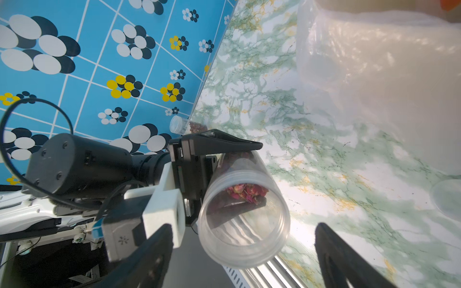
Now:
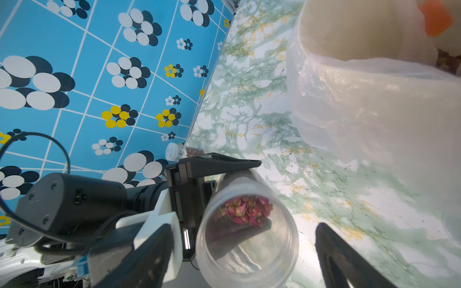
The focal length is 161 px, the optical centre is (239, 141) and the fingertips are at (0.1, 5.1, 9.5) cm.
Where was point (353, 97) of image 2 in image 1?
[359, 50]
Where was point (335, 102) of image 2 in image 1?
[341, 58]
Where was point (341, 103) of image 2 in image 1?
[347, 58]
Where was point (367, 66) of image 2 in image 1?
[376, 18]
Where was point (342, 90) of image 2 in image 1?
[350, 43]
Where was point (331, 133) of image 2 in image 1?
[334, 96]
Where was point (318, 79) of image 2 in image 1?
[327, 34]
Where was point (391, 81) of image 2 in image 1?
[397, 30]
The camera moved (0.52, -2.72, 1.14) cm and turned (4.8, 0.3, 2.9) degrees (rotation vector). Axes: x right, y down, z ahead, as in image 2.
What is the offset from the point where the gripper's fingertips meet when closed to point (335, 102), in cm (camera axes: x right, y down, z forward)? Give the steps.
Same point in image 1: (341, 58)
Lens distortion: small
Corrected for the turn = (341, 58) rotated by (-4.8, -0.3, -2.9) degrees = (332, 70)
Disparity in y = 70 − 102 = -32 px
Pixels from centre = 70 − 141 = -71 px
Depth = (focal length × move down − pixels from centre × move ahead) / disparity = (161 × (-2.72) − (-71) × 1.14) / (-32) = (-437.92 − (-80.94)) / (-32) = -356.98 / (-32) = 11.2 cm
Right of the camera ≈ 6.7 cm
Down from the camera ≈ -2.5 cm
Offset = (right, down, depth) − fingertips = (6.7, -2.5, 11.2) − (0.1, 5.1, 9.5) = (6.6, -7.6, 1.7) cm
Would the fingertips close on that exact spot? no
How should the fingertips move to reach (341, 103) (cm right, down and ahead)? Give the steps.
Same point in image 1: (347, 58)
Lens distortion: small, but non-square pixels can throw off triangulation
Estimated depth ≈ 11.8 cm
Right of the camera ≈ 7.4 cm
Down from the camera ≈ -2.6 cm
Offset = (right, down, depth) − fingertips = (7.4, -2.6, 11.8) − (0.1, 5.1, 9.5) = (7.3, -7.7, 2.3) cm
Would the fingertips close on that exact spot? no
